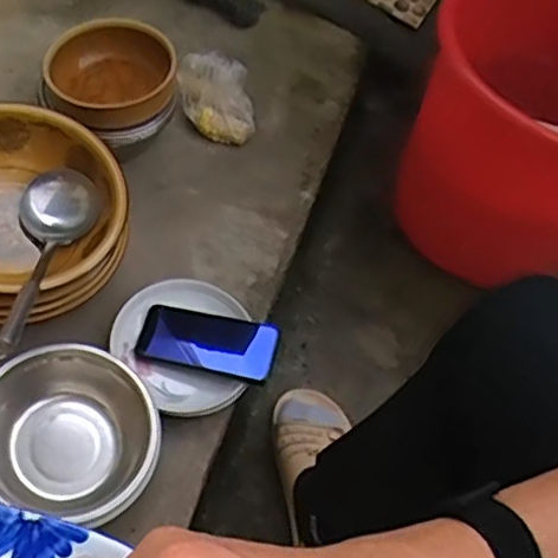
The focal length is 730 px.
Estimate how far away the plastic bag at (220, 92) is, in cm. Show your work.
Endpoints: (216, 51), (216, 142)
Physical size ~ 13.3 cm
Apparent size = 142 - 51 = 91 px
Distance = focal length * physical size / apparent size = 730 * 13.3 / 91 = 106.7 cm
